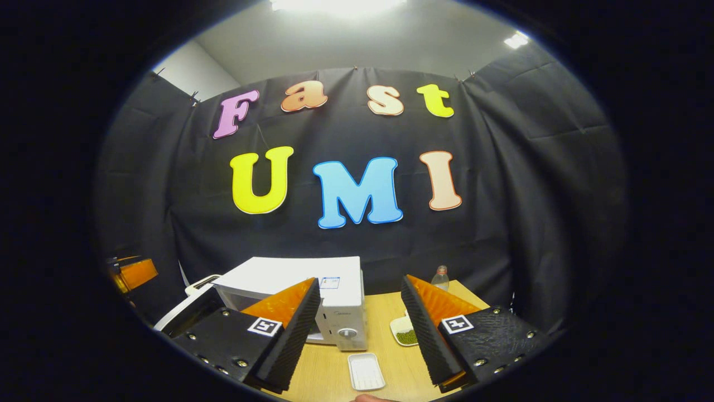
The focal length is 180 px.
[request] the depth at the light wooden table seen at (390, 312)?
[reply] 509 mm.
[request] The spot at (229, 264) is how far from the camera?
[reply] 624 mm.
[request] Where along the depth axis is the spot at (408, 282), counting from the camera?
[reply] 130 mm.
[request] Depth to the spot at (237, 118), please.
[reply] 665 mm.
